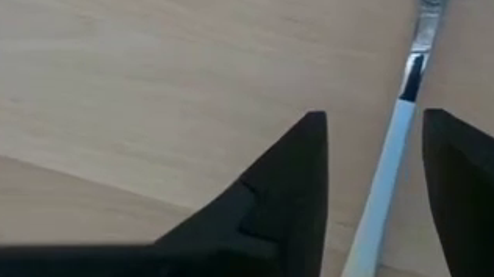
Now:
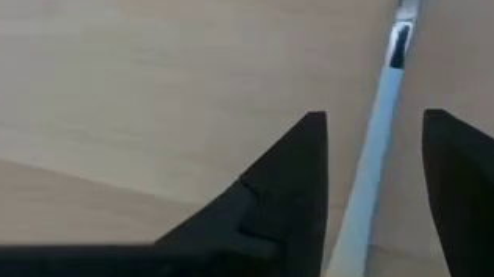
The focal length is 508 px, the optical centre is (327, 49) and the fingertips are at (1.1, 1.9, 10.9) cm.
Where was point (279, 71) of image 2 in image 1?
[296, 96]
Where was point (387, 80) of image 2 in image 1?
[400, 112]
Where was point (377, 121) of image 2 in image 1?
[389, 153]
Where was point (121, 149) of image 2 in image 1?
[144, 160]
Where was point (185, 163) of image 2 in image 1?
[203, 176]
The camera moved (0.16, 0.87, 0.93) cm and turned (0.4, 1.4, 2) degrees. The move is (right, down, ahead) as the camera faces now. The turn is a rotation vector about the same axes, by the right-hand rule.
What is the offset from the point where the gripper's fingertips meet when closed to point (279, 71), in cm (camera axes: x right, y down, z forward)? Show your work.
In image 1: (296, 96)
Lens distortion: small
With the camera's turn undone = (296, 96) rotated by (-0.4, -1.4, -2) degrees = (285, 101)
Parallax in y = 101 − 71 = 30 px
Pixels from centre = 101 − 49 = 52 px
Depth = (focal length × move down − pixels from centre × move ahead) / parallax = (508 × 0.87 − 52 × 0.93) / 30 = (441.96 − 48.36) / 30 = 393.6 / 30 = 13.1 cm
Right of the camera = (x − centre x) × depth / focal length = (279 − 327) × 13.1 / 508 = -1.2 cm
Down from the camera = (y − centre y) × depth / focal length = (71 − 49) × 13.1 / 508 = 0.6 cm
From the fingertips = (right, down, depth) − fingertips = (-1.2, 0.6, 13.1) − (1.1, 1.9, 10.9) = (-2.3, -1.3, 2.2) cm
If I closed now, would that point be between the fingertips? no
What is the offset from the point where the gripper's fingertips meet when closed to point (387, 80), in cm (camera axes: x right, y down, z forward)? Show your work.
In image 1: (400, 112)
Lens distortion: small
With the camera's turn undone = (400, 112) rotated by (-0.4, -1.4, -2) degrees = (390, 113)
Parallax in y = 113 − 80 = 33 px
Pixels from centre = 113 − 49 = 64 px
Depth = (focal length × move down − pixels from centre × move ahead) / parallax = (508 × 0.87 − 64 × 0.93) / 33 = (441.96 − 59.52) / 33 = 382.44 / 33 = 11.6 cm
Right of the camera = (x − centre x) × depth / focal length = (387 − 327) × 11.6 / 508 = 1.4 cm
Down from the camera = (y − centre y) × depth / focal length = (80 − 49) × 11.6 / 508 = 0.7 cm
From the fingertips = (right, down, depth) − fingertips = (1.4, 0.7, 11.6) − (1.1, 1.9, 10.9) = (0.3, -1.2, 0.7) cm
If I closed now, would that point be between the fingertips? maybe
